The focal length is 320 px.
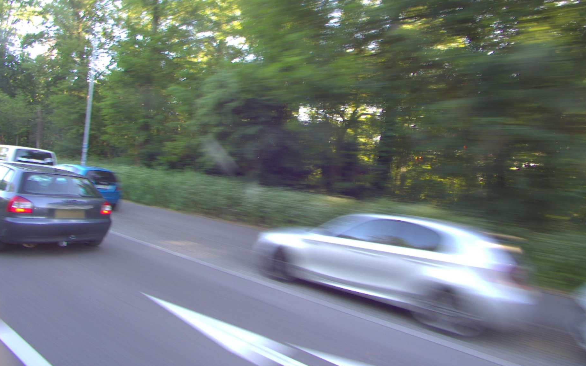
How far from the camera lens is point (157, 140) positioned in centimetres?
2242

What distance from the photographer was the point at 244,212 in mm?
11804

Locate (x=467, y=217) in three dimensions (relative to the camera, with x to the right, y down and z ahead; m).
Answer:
(4.68, 0.88, 8.49)

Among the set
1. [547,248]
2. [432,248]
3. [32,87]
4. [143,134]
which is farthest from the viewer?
[32,87]

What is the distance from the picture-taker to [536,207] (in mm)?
8010

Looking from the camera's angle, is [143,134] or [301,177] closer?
[301,177]

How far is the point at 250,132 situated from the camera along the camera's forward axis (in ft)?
36.5

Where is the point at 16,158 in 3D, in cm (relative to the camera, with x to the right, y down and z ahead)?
(-1168, -101, 1323)

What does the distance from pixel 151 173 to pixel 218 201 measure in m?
5.65

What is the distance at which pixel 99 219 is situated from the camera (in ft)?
16.6

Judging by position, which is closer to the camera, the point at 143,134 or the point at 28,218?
the point at 28,218

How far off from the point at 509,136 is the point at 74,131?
94.0ft

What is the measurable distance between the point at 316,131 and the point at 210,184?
17.2 ft

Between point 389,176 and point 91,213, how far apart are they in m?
20.2

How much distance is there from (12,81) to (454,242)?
43680mm

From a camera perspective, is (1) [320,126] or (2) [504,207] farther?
(1) [320,126]

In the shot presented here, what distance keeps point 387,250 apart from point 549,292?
4833mm

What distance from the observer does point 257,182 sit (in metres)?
13.8

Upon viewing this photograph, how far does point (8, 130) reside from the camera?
28.3 m

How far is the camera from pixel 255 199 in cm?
1137

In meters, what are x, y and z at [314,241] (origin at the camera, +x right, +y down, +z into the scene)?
(0.34, 0.92, 5.17)

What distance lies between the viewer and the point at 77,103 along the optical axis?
971 inches

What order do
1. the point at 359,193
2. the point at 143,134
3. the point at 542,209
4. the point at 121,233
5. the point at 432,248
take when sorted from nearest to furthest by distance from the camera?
the point at 432,248, the point at 121,233, the point at 542,209, the point at 359,193, the point at 143,134
